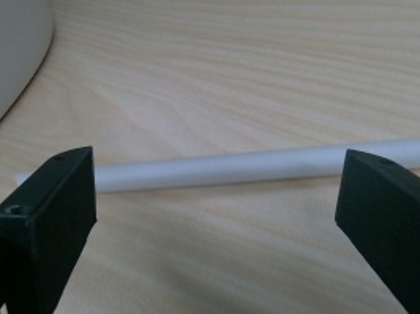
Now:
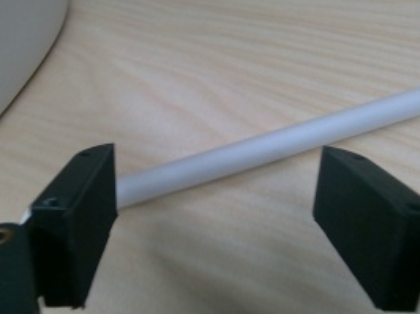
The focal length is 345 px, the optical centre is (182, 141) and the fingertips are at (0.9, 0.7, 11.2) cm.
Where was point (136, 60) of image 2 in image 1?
[112, 85]
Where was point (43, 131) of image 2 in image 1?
[21, 153]
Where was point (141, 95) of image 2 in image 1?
[114, 118]
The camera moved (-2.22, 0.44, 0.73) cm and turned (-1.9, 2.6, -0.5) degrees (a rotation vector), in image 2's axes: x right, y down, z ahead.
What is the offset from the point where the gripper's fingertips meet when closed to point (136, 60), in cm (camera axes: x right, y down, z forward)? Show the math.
Match in image 1: (112, 85)
Lens distortion: small
Corrected for the turn = (112, 85) rotated by (1.9, -2.6, 0.5) degrees = (96, 72)
Disparity in x = 96 - 136 = -40 px
Pixels from centre = 96 - 182 = -86 px
Depth = (focal length * move right - pixels from centre * move ahead) / disparity = (345 * (-2.22) - (-86) * 0.73) / (-40) = (-765.9 - (-62.78)) / (-40) = -703.12 / (-40) = 17.6 cm
Right of the camera = (x - centre x) * depth / focal length = (136 - 182) * 17.6 / 345 = -2.3 cm
Down from the camera = (y - centre y) * depth / focal length = (60 - 141) * 17.6 / 345 = -4.1 cm
Offset = (right, down, depth) - fingertips = (-2.3, -4.1, 17.6) - (0.9, 0.7, 11.2) = (-3.2, -4.8, 6.4) cm
If I closed now, would that point be between the fingertips? no
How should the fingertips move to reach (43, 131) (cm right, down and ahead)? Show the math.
Match in image 1: (21, 153)
Lens distortion: small
Corrected for the turn = (21, 153) rotated by (1.9, -2.6, 0.5) degrees = (2, 140)
Disparity in x = 2 - 43 = -41 px
Pixels from centre = 2 - 182 = -180 px
Depth = (focal length * move right - pixels from centre * move ahead) / disparity = (345 * (-2.22) - (-180) * 0.73) / (-41) = (-765.9 - (-131.4)) / (-41) = -634.5 / (-41) = 15.5 cm
Right of the camera = (x - centre x) * depth / focal length = (43 - 182) * 15.5 / 345 = -6.2 cm
Down from the camera = (y - centre y) * depth / focal length = (131 - 141) * 15.5 / 345 = -0.4 cm
Offset = (right, down, depth) - fingertips = (-6.2, -0.4, 15.5) - (0.9, 0.7, 11.2) = (-7.1, -1.1, 4.3) cm
If I closed now, would that point be between the fingertips? no
